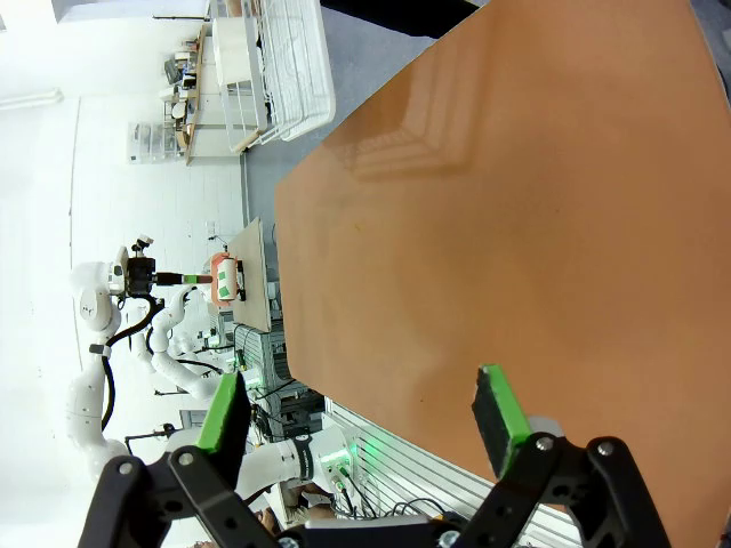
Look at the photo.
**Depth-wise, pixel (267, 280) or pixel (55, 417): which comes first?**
pixel (267, 280)

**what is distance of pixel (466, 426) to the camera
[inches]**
20.9

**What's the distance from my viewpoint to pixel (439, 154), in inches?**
21.5

